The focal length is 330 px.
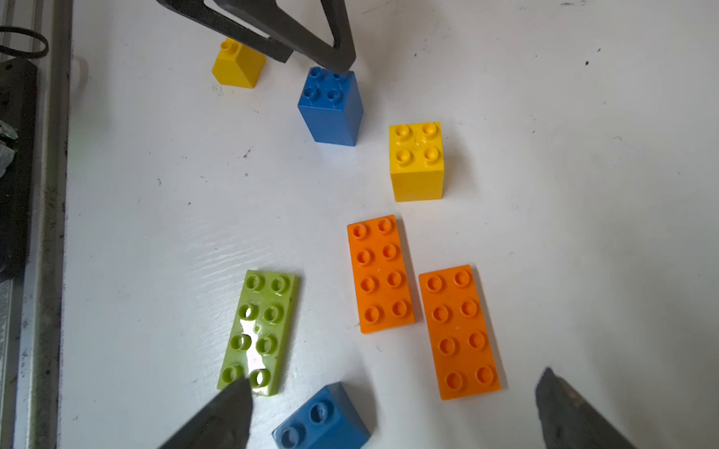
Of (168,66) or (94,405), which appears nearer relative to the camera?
(94,405)

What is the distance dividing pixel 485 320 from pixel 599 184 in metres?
0.118

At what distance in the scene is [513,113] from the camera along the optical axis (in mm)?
233

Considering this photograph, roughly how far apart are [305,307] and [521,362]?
131 mm

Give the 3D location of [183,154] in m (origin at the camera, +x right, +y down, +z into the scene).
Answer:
(-0.134, -0.051, 0.262)

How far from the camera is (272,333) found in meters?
0.200

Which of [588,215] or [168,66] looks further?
[168,66]

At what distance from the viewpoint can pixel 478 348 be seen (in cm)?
17.3

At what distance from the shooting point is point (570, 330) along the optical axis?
18.1 cm

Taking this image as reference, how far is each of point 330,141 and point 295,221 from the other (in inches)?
2.44

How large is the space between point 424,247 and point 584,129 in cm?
14.3

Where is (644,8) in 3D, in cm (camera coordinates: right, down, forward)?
(23.9, -16.9, 24.9)

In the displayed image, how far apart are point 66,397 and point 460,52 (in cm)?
34.7

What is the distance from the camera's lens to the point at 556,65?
0.792 feet

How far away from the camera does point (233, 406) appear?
0.093 metres

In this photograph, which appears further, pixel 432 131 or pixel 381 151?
pixel 381 151

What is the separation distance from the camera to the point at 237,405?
0.096 m

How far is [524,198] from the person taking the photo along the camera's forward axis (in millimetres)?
211

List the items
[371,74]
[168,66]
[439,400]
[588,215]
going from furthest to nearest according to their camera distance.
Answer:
[168,66], [371,74], [588,215], [439,400]

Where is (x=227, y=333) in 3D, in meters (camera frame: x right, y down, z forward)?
(-0.081, 0.063, 0.211)

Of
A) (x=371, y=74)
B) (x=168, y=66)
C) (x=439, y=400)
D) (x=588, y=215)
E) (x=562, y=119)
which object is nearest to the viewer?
(x=439, y=400)

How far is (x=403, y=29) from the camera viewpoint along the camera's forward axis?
0.902 feet
